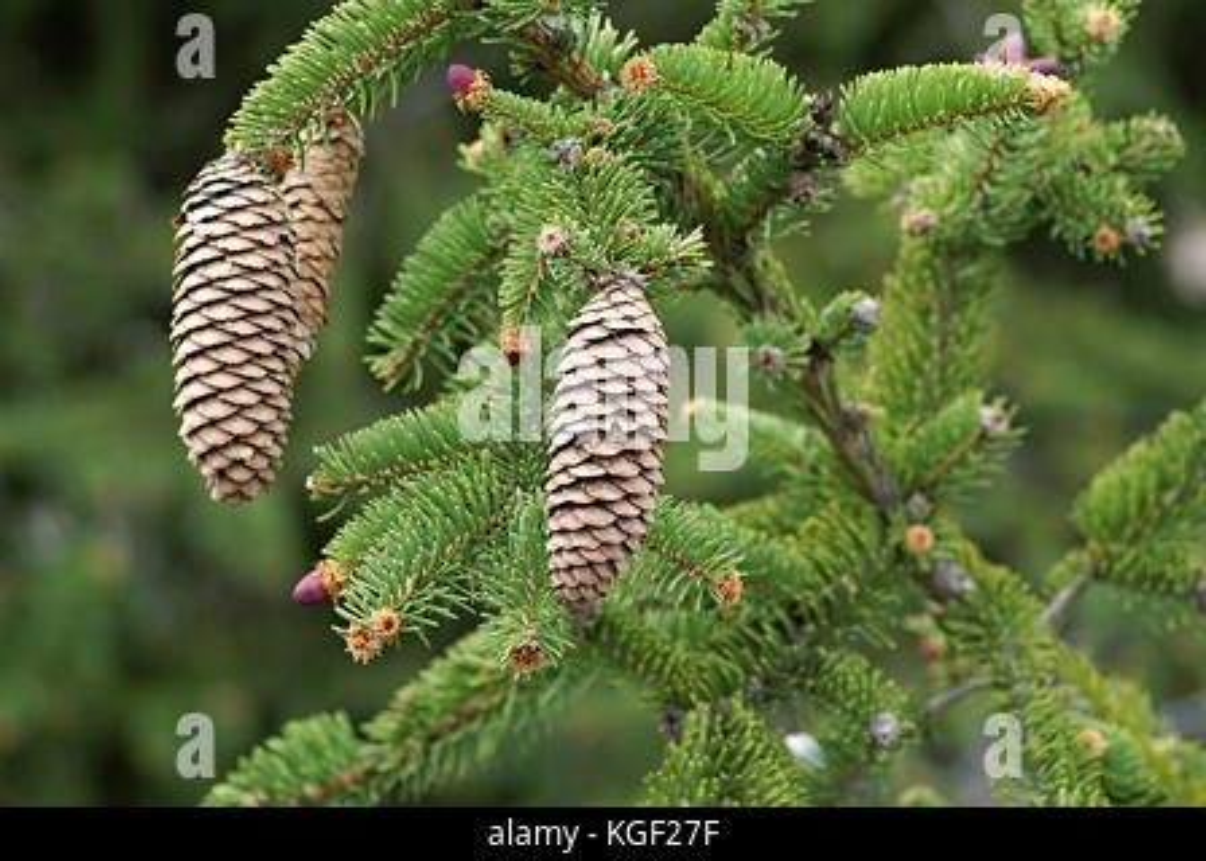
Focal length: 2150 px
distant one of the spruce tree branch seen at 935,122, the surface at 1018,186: The surface at 1018,186
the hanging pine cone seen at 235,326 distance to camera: 0.671 m
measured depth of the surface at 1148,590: 0.889 m
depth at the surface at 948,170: 0.850 m
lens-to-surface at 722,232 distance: 0.750 m
